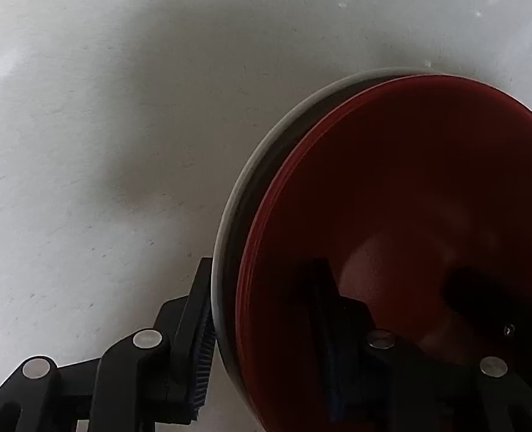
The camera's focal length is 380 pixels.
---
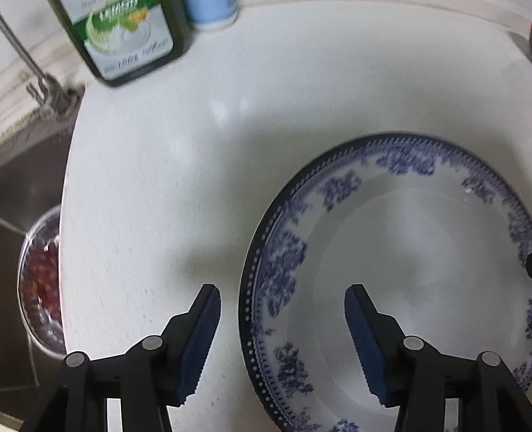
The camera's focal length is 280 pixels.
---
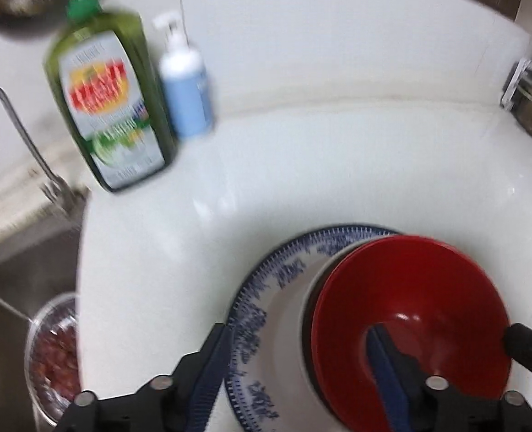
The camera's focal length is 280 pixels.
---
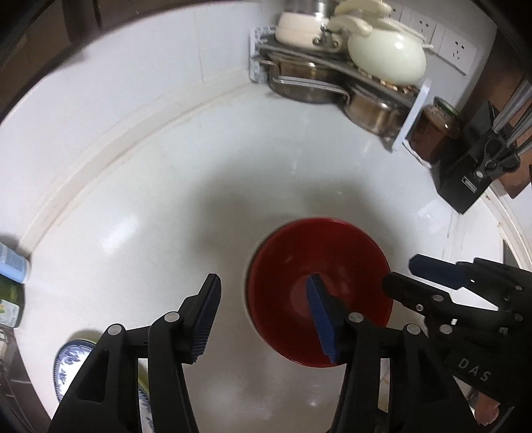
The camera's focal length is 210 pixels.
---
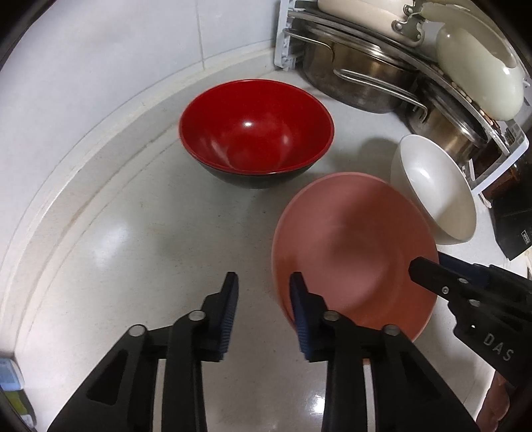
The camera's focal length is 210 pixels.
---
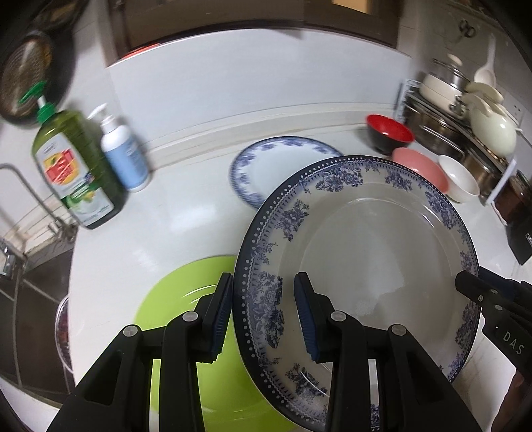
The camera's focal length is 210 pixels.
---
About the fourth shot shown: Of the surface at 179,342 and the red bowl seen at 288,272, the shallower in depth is the surface at 179,342.
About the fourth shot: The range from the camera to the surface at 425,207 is 0.284m.
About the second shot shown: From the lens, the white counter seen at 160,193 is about 0.193m away.
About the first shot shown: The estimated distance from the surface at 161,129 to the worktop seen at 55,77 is 0.076m.
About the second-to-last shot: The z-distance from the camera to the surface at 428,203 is 0.197m.
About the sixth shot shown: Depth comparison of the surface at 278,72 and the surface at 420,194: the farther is the surface at 278,72.
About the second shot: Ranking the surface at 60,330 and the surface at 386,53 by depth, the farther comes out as the surface at 60,330.
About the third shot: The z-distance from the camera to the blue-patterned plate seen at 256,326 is 0.197m.
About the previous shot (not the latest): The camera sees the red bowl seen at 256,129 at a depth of 0.188m.
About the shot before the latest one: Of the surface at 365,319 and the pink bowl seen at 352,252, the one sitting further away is the pink bowl seen at 352,252.
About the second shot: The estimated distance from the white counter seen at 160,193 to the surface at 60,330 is 0.337m.
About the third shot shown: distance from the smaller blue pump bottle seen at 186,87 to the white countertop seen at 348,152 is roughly 0.222m
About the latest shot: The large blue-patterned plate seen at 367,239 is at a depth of 0.141m.
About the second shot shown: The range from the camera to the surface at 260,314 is 0.133m.
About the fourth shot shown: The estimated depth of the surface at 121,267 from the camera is 0.228m.
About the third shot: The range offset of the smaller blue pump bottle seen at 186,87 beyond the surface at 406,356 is 0.232m.
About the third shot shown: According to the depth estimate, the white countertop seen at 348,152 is 0.354m from the camera.
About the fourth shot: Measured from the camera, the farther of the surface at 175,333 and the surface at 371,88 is the surface at 371,88.
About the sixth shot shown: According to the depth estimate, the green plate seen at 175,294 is 0.215m from the camera.
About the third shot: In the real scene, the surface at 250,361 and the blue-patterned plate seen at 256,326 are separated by 0.028m, point to point.
